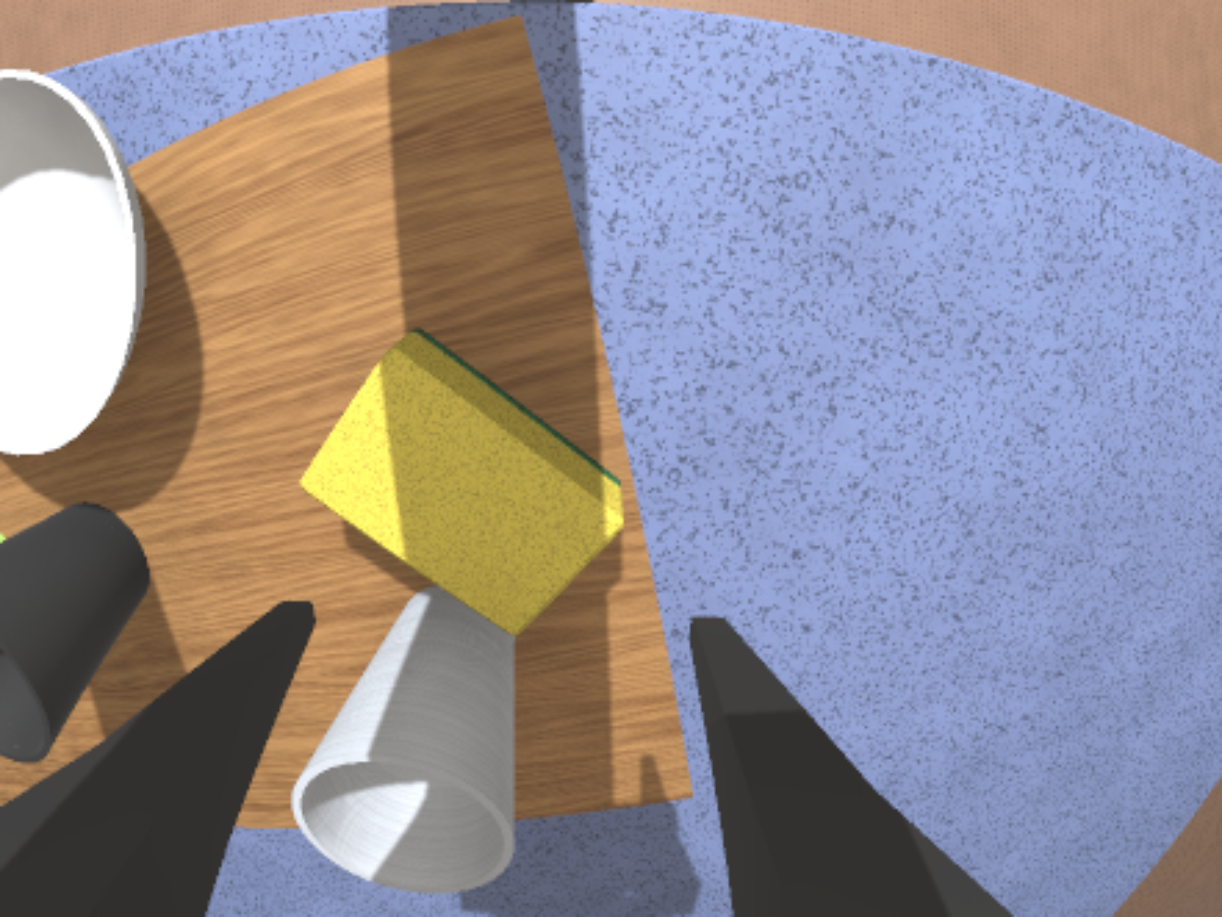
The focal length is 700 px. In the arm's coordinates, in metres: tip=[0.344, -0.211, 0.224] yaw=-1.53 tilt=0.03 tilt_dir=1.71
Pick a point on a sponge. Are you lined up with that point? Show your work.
Sponge: at (466, 483)
Where the gripper would land: (548, 390)
Offset right in the picture ≈ -0.023 m
Offset up in the picture ≈ -0.021 m
Picture right, in the arm's axes = (cos(yaw), sin(yaw)) = (cos(-1.53), sin(-1.53)) = (0.041, -0.999)
Picture up, in the arm's axes = (-sin(yaw), cos(yaw)) = (0.999, 0.041)
Move = offset right × picture right + offset up × picture up = -0.023 × (0.041, -0.999) + (-0.021) × (0.999, 0.041) = (-0.022, 0.022) m
Target = tip + move = (0.344, -0.211) + (-0.022, 0.022) = (0.322, -0.189) m
Distance to move = √((-0.022)² + 0.022²) = 0.031 m
Lined up (within 0.02 m)? 0.031 ≥ 0.02, so no
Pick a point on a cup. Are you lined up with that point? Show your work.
Cup: at (430, 727)
Where the gripper would land: (548, 390)
Offset right in the picture ≈ -0.027 m
Offset up in the picture ≈ -0.073 m
Picture right, in the arm's axes = (cos(yaw), sin(yaw)) = (cos(-1.53), sin(-1.53)) = (0.041, -0.999)
Picture up, in the arm's axes = (-sin(yaw), cos(yaw)) = (0.999, 0.041)
Move = offset right × picture right + offset up × picture up = -0.027 × (0.041, -0.999) + (-0.073) × (0.999, 0.041) = (-0.074, 0.024) m
Target = tip + move = (0.344, -0.211) + (-0.074, 0.024) = (0.270, -0.187) m
Distance to move = √((-0.074)² + 0.024²) = 0.078 m
Lined up (within 0.02 m)? 0.078 ≥ 0.02, so no
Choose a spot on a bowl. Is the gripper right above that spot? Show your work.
Bowl: at (18, 261)
Where the gripper would land: (548, 390)
Offset right in the picture ≈ -0.224 m
Offset up in the picture ≈ 0.059 m
Picture right, in the arm's axes = (cos(yaw), sin(yaw)) = (cos(-1.53), sin(-1.53)) = (0.041, -0.999)
Picture up, in the arm's axes = (-sin(yaw), cos(yaw)) = (0.999, 0.041)
Move = offset right × picture right + offset up × picture up = -0.224 × (0.041, -0.999) + 0.059 × (0.999, 0.041) = (0.050, 0.226) m
Target = tip + move = (0.344, -0.211) + (0.050, 0.226) = (0.394, 0.015) m
Distance to move = √(0.050² + 0.226²) = 0.231 m
Lined up (within 0.02 m)? 0.231 ≥ 0.02, so no
